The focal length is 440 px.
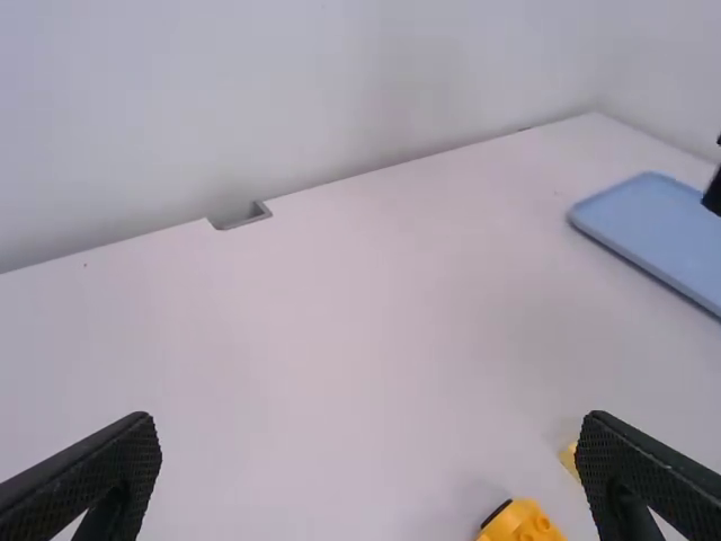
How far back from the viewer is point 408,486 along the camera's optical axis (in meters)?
0.30

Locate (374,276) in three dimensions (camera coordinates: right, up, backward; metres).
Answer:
(0.004, -0.002, -0.446)

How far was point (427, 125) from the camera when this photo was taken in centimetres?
64.8

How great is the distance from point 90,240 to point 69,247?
1.9 centimetres

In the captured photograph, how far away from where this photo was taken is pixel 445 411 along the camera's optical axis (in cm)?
34.2

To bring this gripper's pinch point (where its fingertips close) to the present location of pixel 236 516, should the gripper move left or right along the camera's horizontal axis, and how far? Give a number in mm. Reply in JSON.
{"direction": "left", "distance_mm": 83}

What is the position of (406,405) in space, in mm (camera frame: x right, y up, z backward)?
(28, -102, -343)

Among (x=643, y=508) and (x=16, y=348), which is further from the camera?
(x=16, y=348)

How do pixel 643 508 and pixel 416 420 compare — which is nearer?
pixel 643 508

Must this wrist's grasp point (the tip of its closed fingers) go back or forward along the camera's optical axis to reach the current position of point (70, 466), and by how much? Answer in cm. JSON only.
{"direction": "back", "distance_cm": 2.8}

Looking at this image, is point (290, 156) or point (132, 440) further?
point (290, 156)

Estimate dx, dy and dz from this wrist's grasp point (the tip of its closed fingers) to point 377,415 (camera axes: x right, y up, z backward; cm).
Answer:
(0.5, -7.2, -23.8)

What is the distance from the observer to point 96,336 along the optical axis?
349 millimetres

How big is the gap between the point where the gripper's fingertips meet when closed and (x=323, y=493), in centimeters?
22.2

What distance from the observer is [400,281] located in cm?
44.7

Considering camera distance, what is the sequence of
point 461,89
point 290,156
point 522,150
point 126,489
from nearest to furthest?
point 126,489 → point 290,156 → point 461,89 → point 522,150

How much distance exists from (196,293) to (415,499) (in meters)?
0.25

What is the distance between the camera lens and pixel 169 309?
37.9 cm

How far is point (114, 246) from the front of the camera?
1.402ft

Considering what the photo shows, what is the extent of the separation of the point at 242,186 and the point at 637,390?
0.46m

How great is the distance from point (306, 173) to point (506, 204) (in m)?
0.27

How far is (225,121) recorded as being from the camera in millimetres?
455

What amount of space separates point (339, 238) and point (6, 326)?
30.1 centimetres

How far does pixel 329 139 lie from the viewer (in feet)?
1.81

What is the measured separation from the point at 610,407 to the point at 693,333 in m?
0.16

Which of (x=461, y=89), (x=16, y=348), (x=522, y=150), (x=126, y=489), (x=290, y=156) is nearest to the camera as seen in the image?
(x=126, y=489)

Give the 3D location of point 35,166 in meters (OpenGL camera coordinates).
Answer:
(-0.287, 0.093, -0.373)
